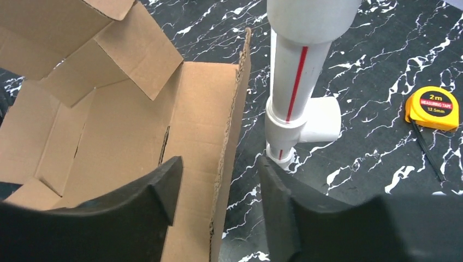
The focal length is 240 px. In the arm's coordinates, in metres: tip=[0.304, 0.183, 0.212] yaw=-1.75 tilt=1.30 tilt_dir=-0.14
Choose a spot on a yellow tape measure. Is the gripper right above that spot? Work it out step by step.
Yellow tape measure: at (431, 107)
Going straight down, the gripper lands at: (244, 204)
Error right in the image ≈ 0.261 m
Error up in the image ≈ 0.115 m
Image right, in the arm's axes = (cos(yaw), sin(yaw)) = (cos(-1.75), sin(-1.75)) = (-0.178, -0.984)
Image up, in the arm's axes = (-sin(yaw), cos(yaw)) = (0.984, -0.178)
Move = error right * image right + error up * image up = 0.261 * (-0.178, -0.984) + 0.115 * (0.984, -0.178) = (0.067, -0.277) m
Target = tip + move = (0.304, 0.183) + (0.067, -0.277) = (0.371, -0.094) m
Distance to move = sqrt(0.067^2 + (-0.277)^2) = 0.285 m
Lined up (within 0.02 m)? 0.285 >= 0.02, so no
